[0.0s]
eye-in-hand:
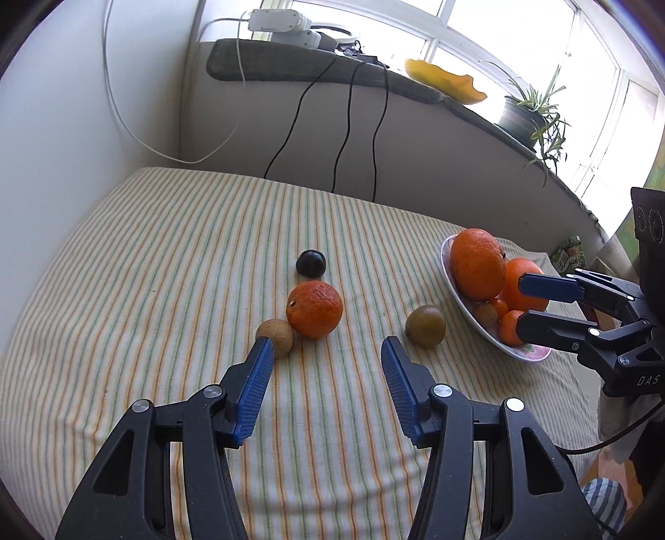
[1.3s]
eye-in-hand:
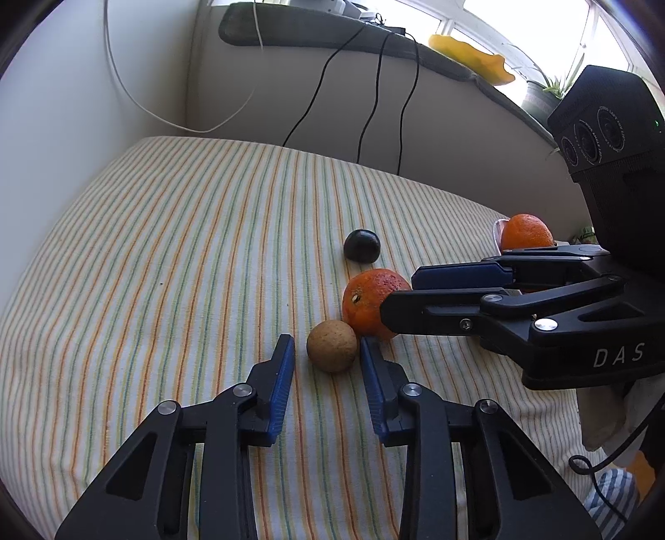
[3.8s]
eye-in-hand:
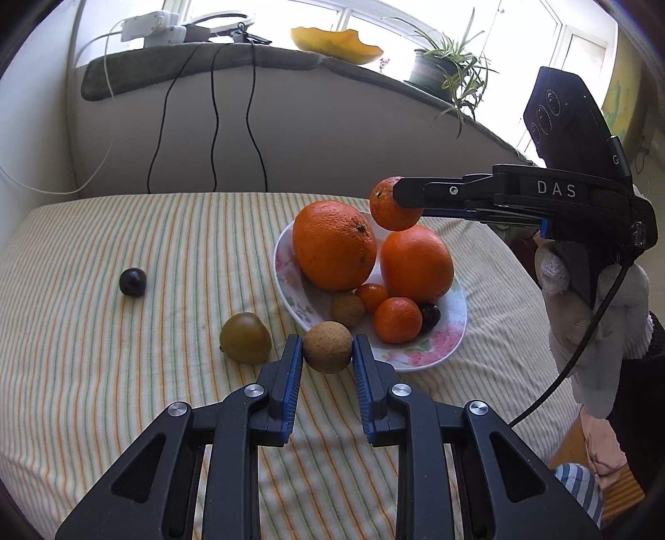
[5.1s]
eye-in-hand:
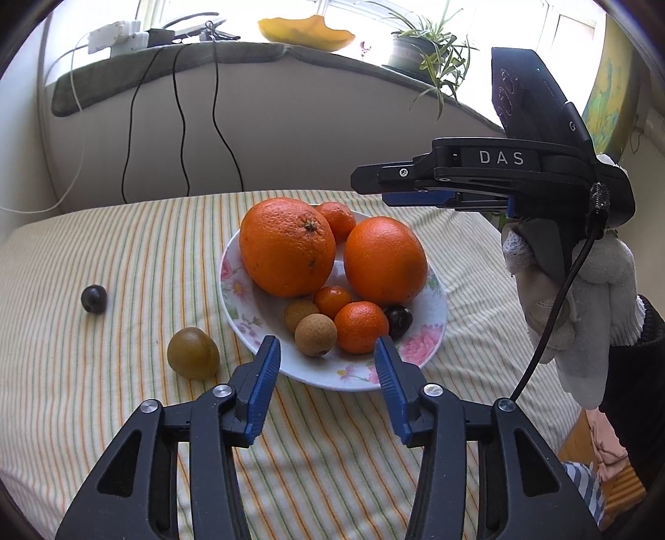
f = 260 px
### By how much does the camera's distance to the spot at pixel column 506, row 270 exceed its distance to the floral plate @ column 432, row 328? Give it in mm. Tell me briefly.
Roughly 129 mm farther from the camera.

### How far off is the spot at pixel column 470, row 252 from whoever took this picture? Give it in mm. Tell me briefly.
Approximately 315 mm.

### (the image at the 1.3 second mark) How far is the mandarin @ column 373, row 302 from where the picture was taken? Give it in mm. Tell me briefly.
Looks like 117 mm.

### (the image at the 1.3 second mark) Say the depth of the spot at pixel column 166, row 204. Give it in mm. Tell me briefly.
Close to 158 mm.

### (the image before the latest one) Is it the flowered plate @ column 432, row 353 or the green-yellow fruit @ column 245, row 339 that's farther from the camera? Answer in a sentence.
That's the flowered plate.

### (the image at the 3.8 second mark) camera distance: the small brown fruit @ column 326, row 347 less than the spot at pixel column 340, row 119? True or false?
True.

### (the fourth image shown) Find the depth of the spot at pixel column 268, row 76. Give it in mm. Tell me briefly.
301 mm, roughly.

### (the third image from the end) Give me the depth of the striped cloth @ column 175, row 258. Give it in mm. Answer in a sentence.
It's about 134 mm away.

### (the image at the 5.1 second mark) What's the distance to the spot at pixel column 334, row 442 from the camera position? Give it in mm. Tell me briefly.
129 mm, roughly.

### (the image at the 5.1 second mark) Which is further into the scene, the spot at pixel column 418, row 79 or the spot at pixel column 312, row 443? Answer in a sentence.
The spot at pixel column 418, row 79 is more distant.

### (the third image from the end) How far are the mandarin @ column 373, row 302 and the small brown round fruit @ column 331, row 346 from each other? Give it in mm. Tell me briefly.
Looks like 28 mm.

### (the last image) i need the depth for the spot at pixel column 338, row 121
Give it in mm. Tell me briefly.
406 mm, roughly.

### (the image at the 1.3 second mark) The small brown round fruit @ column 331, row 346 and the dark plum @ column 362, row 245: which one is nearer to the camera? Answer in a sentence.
The small brown round fruit is closer.

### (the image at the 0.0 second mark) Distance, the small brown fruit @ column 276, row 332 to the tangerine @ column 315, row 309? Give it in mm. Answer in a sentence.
My estimate is 27 mm.

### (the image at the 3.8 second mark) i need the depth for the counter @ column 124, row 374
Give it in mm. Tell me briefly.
Around 120 mm.

